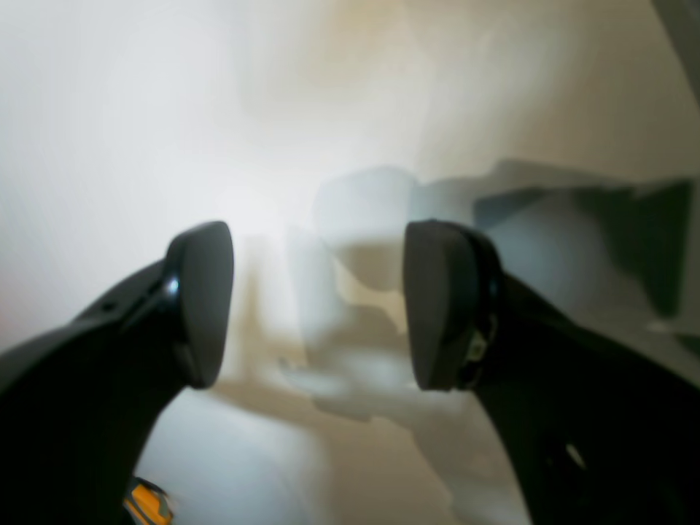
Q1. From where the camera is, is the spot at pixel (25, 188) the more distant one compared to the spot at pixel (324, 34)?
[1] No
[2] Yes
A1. 2

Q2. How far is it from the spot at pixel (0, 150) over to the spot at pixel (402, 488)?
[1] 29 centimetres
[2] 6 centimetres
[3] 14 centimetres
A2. 1

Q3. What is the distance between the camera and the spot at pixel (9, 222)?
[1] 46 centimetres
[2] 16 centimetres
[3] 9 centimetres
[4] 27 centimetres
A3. 4

